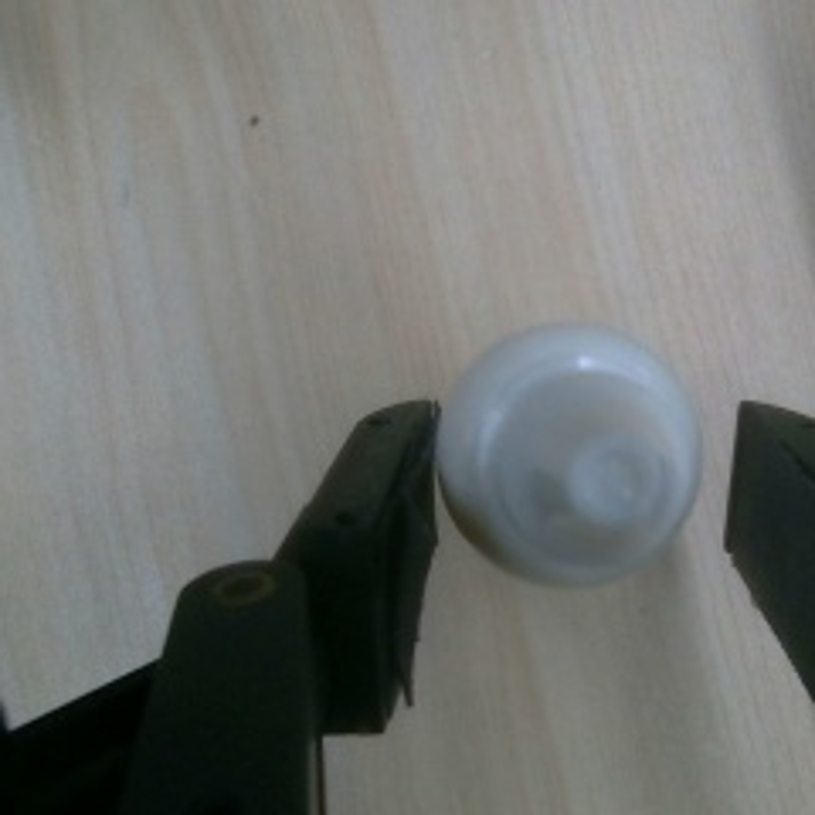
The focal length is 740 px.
Estimate the smooth white ribbed-cap bottle at <568, 436>'s real width, not how big it looks in the image.
about 33 millimetres

